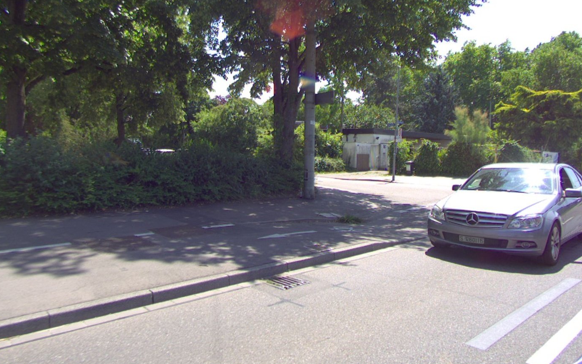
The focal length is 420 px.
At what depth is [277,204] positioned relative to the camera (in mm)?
11222

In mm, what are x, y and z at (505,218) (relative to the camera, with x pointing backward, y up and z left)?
(-6447, -500, -3064)

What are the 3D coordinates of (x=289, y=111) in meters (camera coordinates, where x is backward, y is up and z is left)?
(-14.58, 2.35, 0.07)

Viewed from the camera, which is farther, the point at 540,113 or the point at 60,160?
the point at 540,113

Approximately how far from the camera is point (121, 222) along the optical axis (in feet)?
25.1

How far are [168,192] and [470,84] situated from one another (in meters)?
76.7

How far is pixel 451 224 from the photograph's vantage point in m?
6.96

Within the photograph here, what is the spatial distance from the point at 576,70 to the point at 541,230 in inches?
2832

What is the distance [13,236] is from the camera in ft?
20.2

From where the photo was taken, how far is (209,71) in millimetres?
13985

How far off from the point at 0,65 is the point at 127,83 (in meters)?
4.17

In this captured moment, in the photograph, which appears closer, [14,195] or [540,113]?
[14,195]

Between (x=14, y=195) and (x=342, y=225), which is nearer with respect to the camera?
(x=14, y=195)

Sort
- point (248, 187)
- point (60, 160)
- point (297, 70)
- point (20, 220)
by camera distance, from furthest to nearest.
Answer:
1. point (297, 70)
2. point (248, 187)
3. point (60, 160)
4. point (20, 220)

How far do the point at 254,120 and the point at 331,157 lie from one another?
9.50m

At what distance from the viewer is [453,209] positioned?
7017 millimetres

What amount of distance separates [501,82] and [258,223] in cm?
7433

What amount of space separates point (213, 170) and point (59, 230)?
4.49 metres

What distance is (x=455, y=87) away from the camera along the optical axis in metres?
75.4

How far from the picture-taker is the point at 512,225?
6461mm

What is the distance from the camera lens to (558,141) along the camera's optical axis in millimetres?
31317

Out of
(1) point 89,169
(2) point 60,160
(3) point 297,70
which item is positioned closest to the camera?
(2) point 60,160

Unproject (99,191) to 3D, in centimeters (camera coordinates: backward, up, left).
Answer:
(-868, -20, 412)
